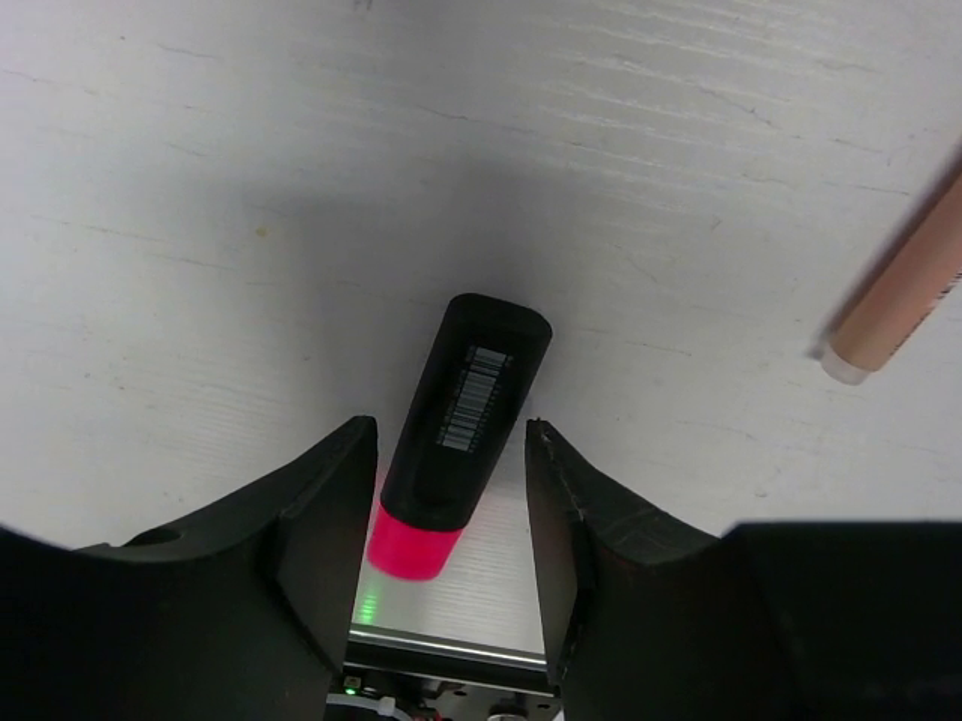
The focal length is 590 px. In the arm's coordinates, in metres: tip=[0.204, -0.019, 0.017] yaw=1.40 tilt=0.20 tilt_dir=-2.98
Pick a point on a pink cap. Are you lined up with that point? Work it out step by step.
Pink cap: pixel (406, 552)
Spot straight below the gripper: (448, 432)
Gap right in the image ≈ -0.013 m
Gap up in the image ≈ -0.047 m
Image right, in the arm's axes = (cos(yaw), sin(yaw)) = (cos(1.40), sin(1.40)) = (0.170, 0.985)
Image up, in the arm's axes = (-sin(yaw), cos(yaw)) = (-0.985, 0.170)
Move = gap right × image right + gap up × image up = -0.013 × (0.170, 0.985) + (-0.047) × (-0.985, 0.170) = (0.044, -0.021) m
Target = tip + move = (0.204, -0.019) + (0.044, -0.021) = (0.248, -0.040) m
Length of the move = √(0.044² + (-0.021)²) = 0.049 m
Lined up (within 0.02 m)? 0.049 ≥ 0.02, so no
